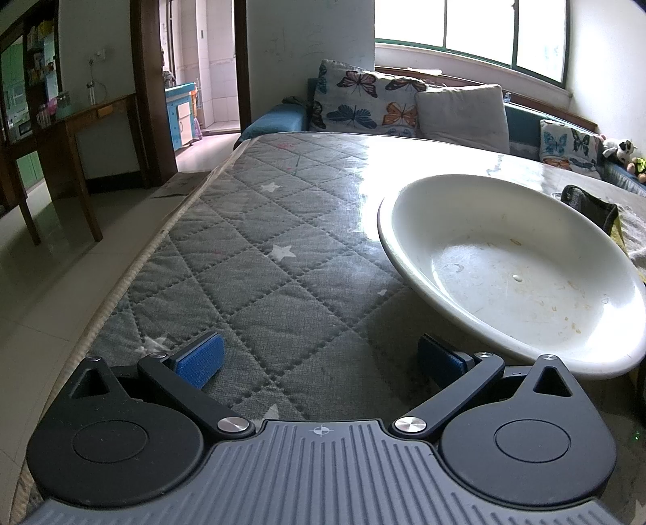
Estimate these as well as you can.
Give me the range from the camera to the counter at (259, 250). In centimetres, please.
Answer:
Looks like 22.4 cm.
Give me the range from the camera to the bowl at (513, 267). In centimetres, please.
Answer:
Looks like 20.2 cm.
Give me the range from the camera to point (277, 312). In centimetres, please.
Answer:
Looks like 17.6 cm.
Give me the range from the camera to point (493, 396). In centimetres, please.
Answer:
Looks like 8.0 cm.
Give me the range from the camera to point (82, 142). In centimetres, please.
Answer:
Looks like 169.5 cm.
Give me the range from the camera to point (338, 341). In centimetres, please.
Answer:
Looks like 15.9 cm.
